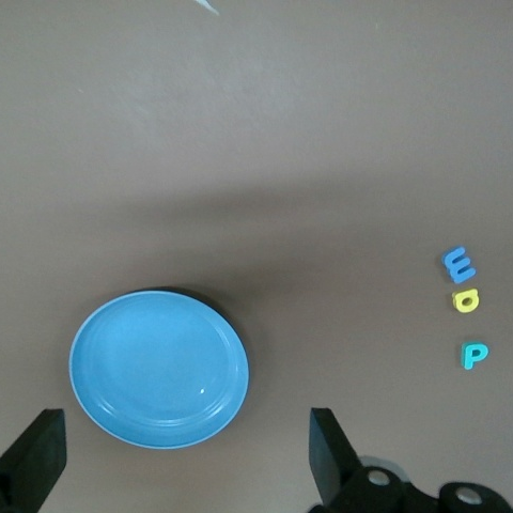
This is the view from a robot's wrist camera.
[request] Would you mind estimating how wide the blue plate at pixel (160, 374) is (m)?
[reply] ~0.197 metres
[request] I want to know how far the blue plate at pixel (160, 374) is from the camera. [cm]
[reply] ~47.8 centimetres
